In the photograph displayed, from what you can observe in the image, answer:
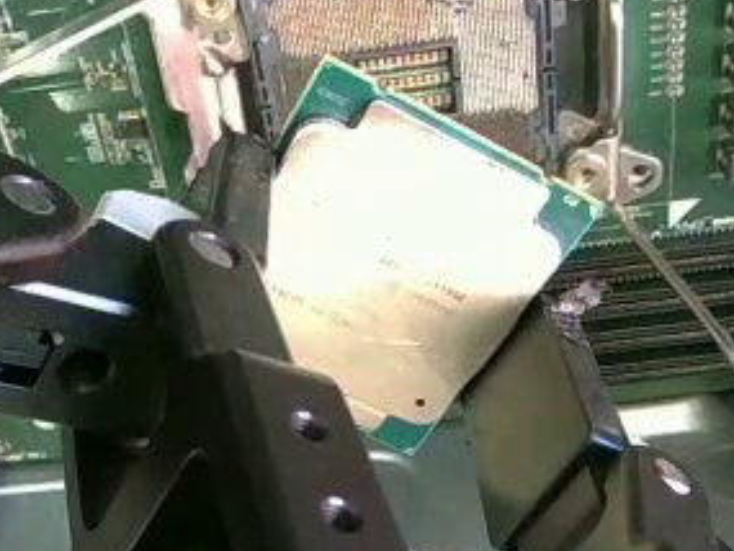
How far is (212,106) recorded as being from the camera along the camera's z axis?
201 mm

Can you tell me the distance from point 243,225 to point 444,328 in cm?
4.2

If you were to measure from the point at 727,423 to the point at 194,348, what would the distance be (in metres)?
0.192

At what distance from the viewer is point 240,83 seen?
203 mm

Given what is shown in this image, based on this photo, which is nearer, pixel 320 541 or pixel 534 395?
pixel 320 541

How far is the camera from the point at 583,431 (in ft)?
0.422

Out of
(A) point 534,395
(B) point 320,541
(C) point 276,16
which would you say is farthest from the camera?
(C) point 276,16

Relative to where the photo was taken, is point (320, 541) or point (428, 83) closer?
point (320, 541)

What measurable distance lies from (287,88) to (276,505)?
0.142 meters

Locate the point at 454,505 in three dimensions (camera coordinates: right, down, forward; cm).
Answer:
(2.0, 5.4, 23.6)

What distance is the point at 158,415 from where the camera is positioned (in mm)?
109

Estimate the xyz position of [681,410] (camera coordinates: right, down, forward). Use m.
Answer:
(0.077, 0.034, 0.255)

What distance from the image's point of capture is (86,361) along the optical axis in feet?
0.349

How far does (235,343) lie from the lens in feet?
0.313

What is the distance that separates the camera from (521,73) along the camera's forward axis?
205mm

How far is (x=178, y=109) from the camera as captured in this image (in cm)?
19.3

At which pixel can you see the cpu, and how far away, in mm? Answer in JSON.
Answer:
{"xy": [410, 266], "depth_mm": 148}
